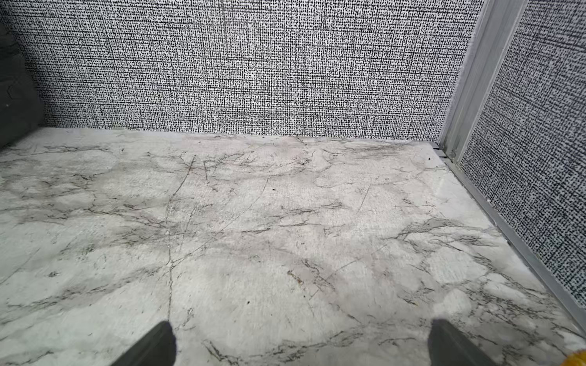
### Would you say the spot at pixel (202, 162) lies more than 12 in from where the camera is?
Yes

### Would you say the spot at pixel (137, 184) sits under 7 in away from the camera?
No

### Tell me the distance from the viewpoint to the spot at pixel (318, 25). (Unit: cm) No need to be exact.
I'd say 41 cm.

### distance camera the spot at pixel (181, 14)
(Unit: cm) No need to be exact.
42 cm or so.

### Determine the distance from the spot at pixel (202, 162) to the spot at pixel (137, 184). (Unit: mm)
About 87 mm.

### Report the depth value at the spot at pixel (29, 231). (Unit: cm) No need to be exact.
Roughly 28 cm from the viewpoint.

